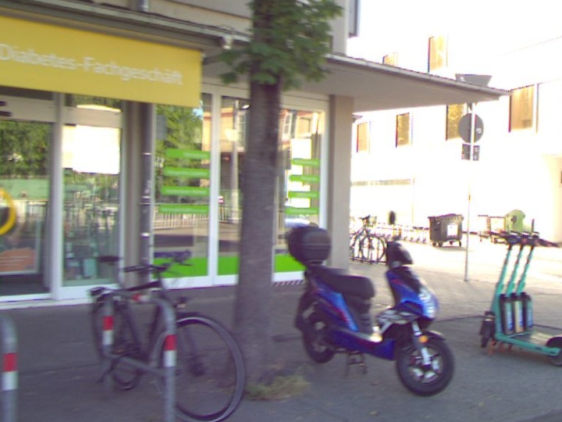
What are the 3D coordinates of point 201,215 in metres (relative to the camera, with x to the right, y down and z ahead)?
(-4.93, 0.28, 48.67)

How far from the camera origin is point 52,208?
963 centimetres

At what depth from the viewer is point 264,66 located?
5384 millimetres

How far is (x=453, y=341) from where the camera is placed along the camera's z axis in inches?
323

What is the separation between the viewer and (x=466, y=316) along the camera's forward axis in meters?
10.0

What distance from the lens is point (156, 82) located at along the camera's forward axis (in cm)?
856

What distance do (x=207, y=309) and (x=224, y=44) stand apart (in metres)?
1.90

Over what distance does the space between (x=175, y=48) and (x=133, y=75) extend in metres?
0.60

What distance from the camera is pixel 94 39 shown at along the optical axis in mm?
8082

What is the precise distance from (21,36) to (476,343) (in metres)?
5.46

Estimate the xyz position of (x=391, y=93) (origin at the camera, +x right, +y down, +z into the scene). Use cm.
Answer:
(183, -186, 1273)

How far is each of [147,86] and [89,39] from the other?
2.56 feet

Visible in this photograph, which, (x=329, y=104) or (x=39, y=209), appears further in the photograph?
(x=329, y=104)

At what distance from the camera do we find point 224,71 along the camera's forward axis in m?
5.71

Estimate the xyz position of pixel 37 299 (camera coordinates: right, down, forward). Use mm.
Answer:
(-2920, 1027, 9424)

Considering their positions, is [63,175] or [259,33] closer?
[259,33]

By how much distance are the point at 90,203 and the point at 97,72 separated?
9.51 ft

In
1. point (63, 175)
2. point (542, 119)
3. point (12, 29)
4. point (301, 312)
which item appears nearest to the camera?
point (301, 312)

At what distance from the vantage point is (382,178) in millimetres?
46559

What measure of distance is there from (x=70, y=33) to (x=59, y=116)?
188cm

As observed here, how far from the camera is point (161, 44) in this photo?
858cm

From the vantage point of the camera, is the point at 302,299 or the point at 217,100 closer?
the point at 302,299

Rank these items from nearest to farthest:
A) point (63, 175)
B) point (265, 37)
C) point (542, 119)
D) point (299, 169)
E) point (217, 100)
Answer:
point (265, 37) → point (63, 175) → point (299, 169) → point (217, 100) → point (542, 119)
